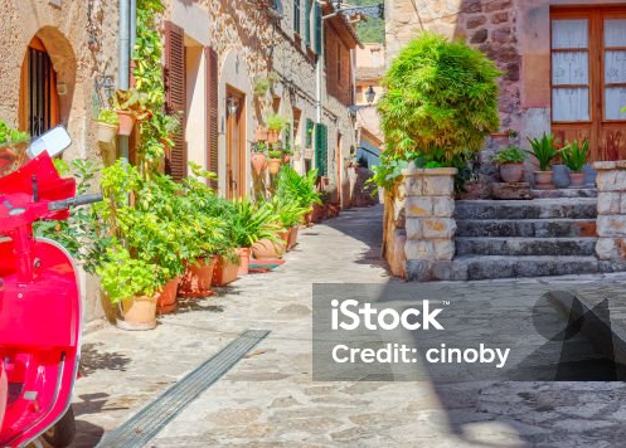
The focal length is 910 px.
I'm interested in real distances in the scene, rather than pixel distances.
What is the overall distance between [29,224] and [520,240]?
730 cm

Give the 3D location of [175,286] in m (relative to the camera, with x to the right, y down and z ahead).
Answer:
(-1.12, 0.51, 7.39)

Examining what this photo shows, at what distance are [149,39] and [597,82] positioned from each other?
707 centimetres

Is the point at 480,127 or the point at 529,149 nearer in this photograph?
the point at 480,127

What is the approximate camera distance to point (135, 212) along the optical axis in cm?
676

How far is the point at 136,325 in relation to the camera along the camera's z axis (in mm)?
6509

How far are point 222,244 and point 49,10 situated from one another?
297 cm

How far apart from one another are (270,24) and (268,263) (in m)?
4.60

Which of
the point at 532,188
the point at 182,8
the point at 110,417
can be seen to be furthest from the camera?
the point at 532,188

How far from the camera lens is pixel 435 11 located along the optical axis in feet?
42.3

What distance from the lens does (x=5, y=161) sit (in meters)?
3.18

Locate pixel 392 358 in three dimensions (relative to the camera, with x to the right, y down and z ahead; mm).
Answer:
(483, 836, 5891)

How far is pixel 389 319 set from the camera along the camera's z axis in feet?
24.0

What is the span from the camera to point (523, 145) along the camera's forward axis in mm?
12315

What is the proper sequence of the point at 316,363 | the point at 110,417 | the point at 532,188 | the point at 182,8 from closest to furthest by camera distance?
the point at 110,417
the point at 316,363
the point at 182,8
the point at 532,188

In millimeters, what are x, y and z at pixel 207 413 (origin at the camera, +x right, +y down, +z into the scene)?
(-508, 904, 4377)

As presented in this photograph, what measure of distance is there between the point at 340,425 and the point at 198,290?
4.06 metres

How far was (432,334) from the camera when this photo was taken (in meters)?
6.61

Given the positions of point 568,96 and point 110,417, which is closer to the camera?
point 110,417

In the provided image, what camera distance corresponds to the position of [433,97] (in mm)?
9392

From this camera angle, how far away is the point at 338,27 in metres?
23.3

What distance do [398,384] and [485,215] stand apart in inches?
216

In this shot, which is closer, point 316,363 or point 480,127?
point 316,363
